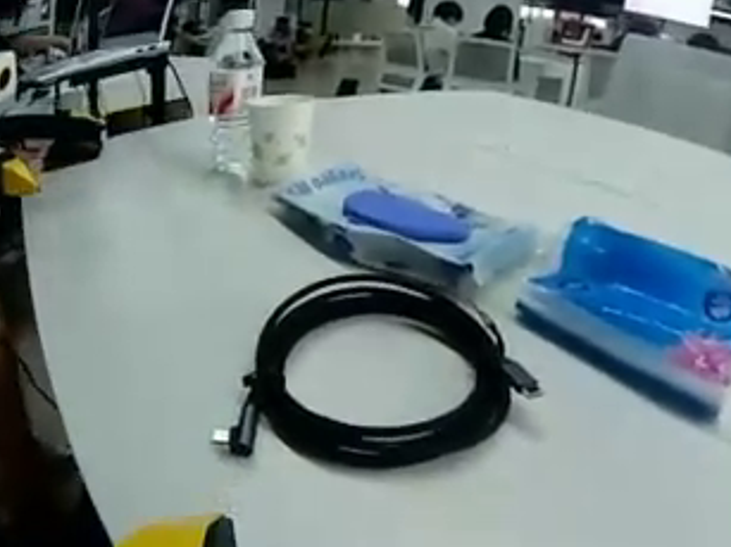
The spot at pixel (351, 331) is it farther from camera than the spot at pixel (672, 8)? Return a boolean.
=> false
The packet at (405, 229) is it farther from camera than the spot at pixel (372, 327)? Return a boolean.
=> true
The bottle at (232, 96) is it farther from camera than the pouch at (644, 307)? Return a boolean.
=> true
The spot at pixel (570, 160) is it farther from camera than the spot at pixel (458, 184)? Return a boolean.
=> true
The spot at pixel (651, 246) is it farther from camera than the spot at pixel (236, 514)? Return a boolean.
=> true
